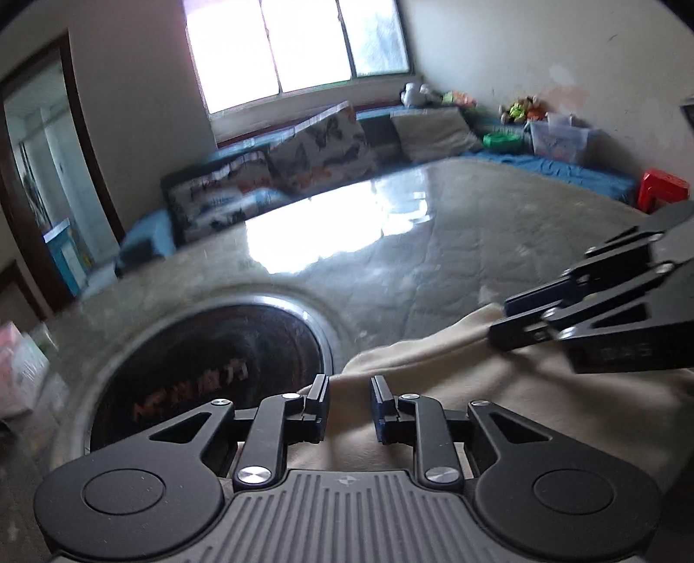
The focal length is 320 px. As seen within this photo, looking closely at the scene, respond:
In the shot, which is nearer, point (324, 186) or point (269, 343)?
point (269, 343)

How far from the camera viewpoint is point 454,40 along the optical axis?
6.456 ft

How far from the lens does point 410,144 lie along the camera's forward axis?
201.4cm

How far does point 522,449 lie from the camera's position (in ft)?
0.21

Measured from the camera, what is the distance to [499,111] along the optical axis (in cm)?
204.4

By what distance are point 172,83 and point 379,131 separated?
1434 mm

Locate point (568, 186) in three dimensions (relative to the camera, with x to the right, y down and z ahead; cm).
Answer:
(36.9, -20.2, 42.5)

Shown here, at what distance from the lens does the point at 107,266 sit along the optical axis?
286.0 cm

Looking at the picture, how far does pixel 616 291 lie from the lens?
0.10 meters

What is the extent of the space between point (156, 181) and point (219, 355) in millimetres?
1984

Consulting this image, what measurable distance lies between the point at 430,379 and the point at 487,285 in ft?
0.43

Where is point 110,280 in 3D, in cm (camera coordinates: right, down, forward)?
(-227.0, -24.2, 242.9)

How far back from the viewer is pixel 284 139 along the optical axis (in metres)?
1.74

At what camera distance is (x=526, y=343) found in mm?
155

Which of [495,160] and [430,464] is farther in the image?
[495,160]

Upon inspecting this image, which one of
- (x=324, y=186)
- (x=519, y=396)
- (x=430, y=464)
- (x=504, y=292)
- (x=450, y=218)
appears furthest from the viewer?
(x=324, y=186)

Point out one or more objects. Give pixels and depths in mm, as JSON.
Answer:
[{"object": "cream cloth", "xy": [456, 389], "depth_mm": 162}]

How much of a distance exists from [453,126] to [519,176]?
192.2 cm
